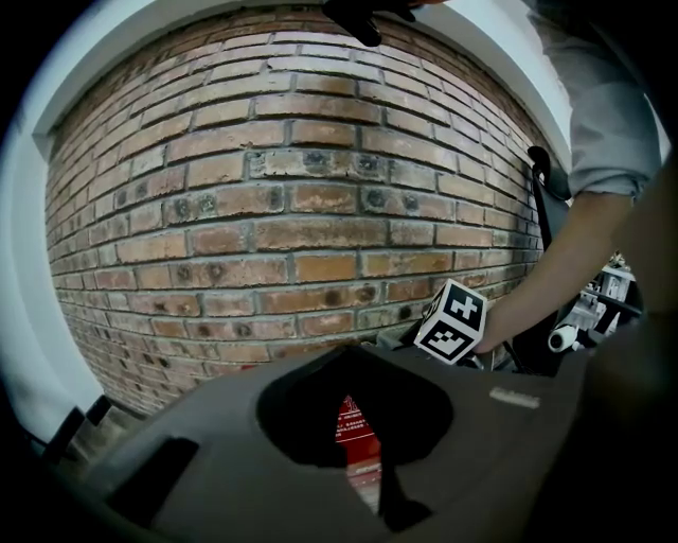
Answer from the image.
the spot at pixel (420, 261)–the spot at pixel (270, 336) distance (centimetres):
34.6
3D dist the spot at pixel (295, 317) to the spot at pixel (432, 140) (centimetres):
47.2
est. distance the spot at pixel (379, 157) to the spot at pixel (209, 167) (centimetres):
30.2
estimated depth of the spot at pixel (295, 317) (centimetres):
29.4
the spot at pixel (420, 261) depth (centimetres):
32.1
depth to the spot at pixel (270, 336) (centimetres):
29.2
